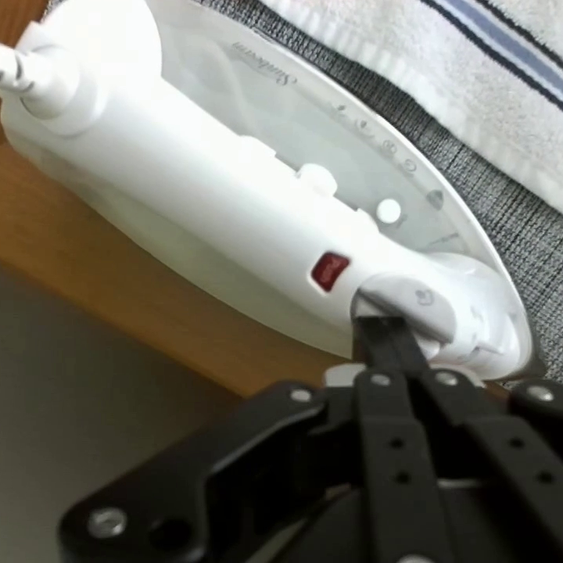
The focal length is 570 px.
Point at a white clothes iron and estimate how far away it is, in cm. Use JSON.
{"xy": [229, 157], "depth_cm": 16.5}
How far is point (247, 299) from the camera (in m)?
0.26
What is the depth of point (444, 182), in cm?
24.7
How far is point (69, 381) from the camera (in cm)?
68.5
